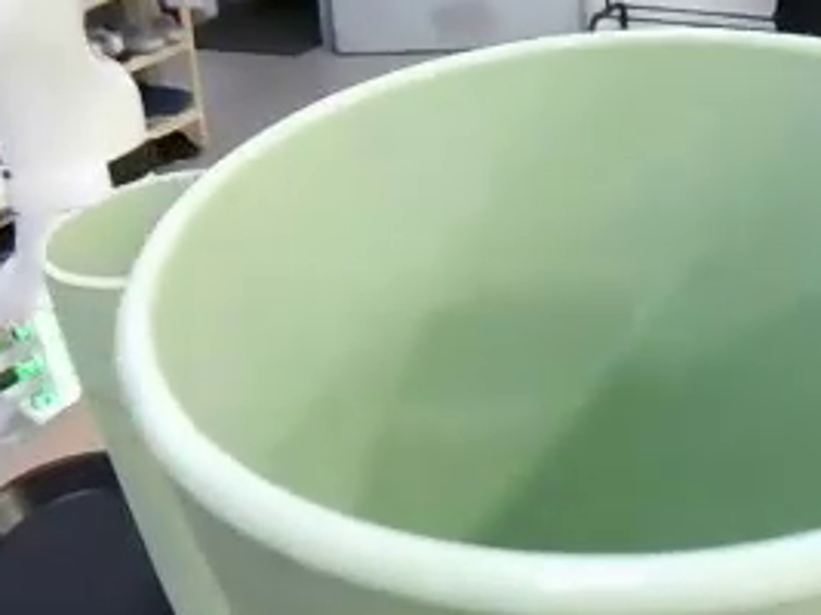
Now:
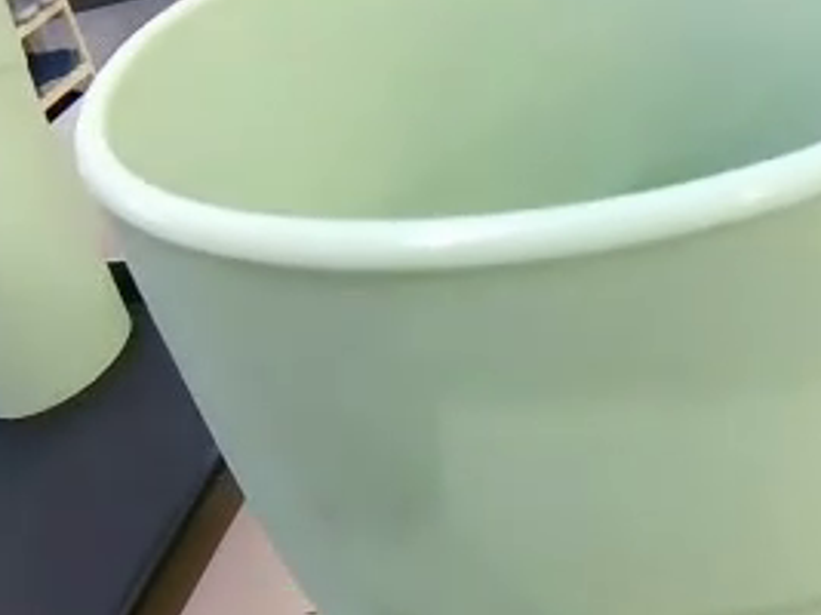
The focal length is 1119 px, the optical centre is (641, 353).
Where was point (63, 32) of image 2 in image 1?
[181, 71]
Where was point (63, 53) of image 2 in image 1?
[177, 92]
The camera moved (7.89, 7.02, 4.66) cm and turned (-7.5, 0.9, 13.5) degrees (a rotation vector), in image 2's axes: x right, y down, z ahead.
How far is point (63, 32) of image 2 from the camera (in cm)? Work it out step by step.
In image 1: (181, 71)
Lens distortion: too large to triangulate
Estimated depth ≈ 320.0 cm
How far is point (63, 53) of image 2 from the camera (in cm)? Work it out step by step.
In image 1: (177, 92)
Lens distortion: too large to triangulate
Estimated depth ≈ 315.9 cm
